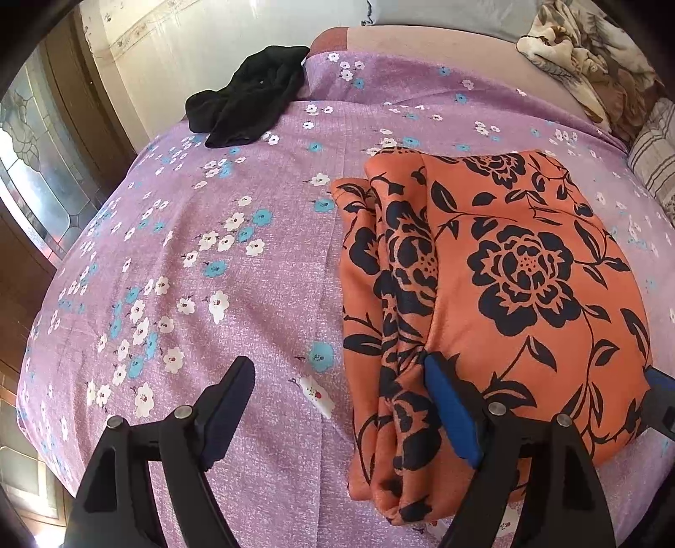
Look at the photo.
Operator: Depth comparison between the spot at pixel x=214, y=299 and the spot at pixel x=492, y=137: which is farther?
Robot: the spot at pixel x=492, y=137
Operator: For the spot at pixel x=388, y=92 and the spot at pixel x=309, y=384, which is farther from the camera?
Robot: the spot at pixel x=388, y=92
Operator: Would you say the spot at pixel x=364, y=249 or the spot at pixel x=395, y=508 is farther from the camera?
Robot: the spot at pixel x=364, y=249
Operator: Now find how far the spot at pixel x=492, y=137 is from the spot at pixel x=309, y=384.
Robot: 42.9 centimetres
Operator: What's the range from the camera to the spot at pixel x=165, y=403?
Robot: 13.8 centimetres
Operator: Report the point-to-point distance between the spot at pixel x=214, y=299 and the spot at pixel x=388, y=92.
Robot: 49.2 centimetres
